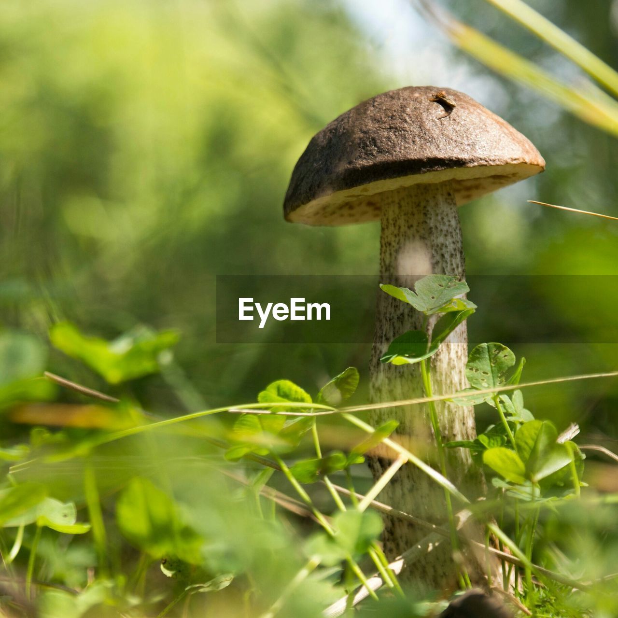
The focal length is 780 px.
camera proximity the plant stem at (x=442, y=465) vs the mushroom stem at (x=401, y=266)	the plant stem
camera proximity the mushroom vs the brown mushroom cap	the brown mushroom cap
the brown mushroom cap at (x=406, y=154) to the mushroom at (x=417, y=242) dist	4.1cm
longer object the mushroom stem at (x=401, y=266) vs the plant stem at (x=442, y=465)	the mushroom stem
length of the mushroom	14.7cm
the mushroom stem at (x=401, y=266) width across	2.9cm
